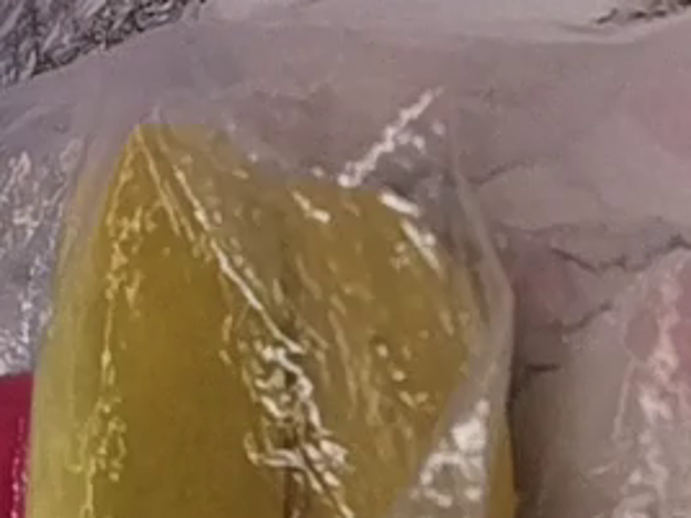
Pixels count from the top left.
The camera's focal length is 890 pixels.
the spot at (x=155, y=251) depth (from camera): 117 mm.
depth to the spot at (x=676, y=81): 141 mm.
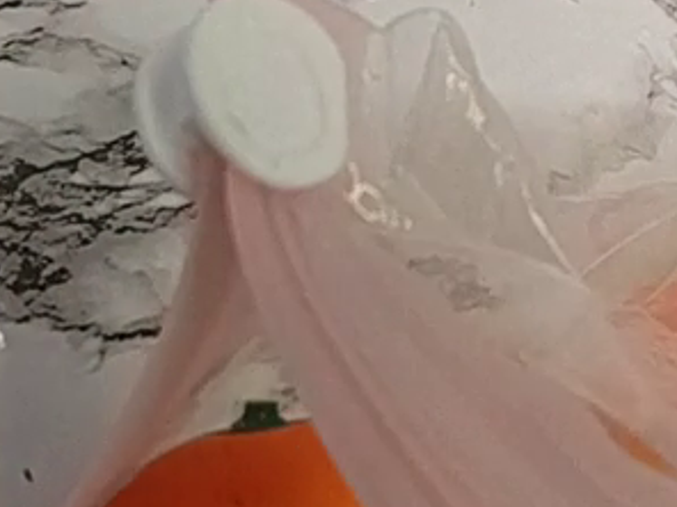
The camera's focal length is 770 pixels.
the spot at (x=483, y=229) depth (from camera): 180 mm.
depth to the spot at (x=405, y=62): 185 mm.
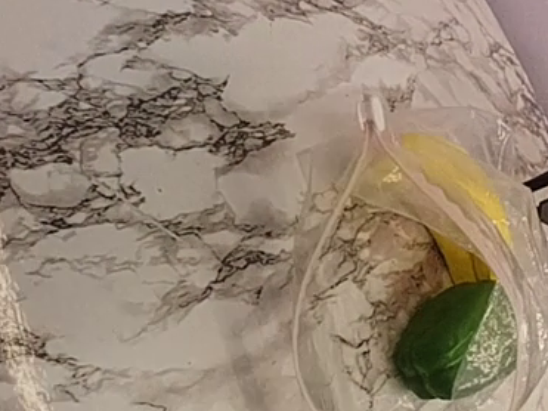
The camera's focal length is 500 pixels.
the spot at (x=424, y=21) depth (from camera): 531 mm.
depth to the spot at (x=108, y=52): 264 mm.
